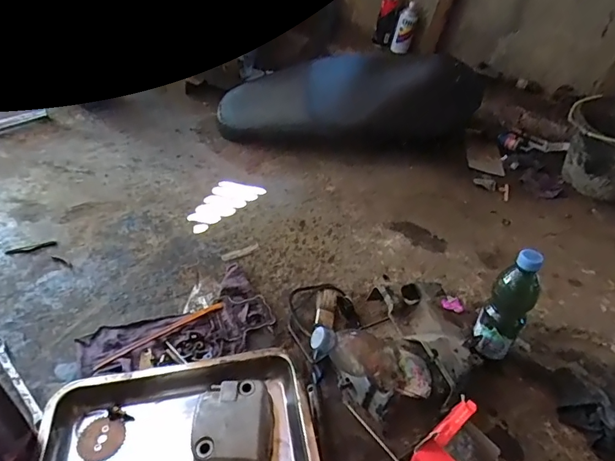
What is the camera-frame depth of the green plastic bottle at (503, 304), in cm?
69.0
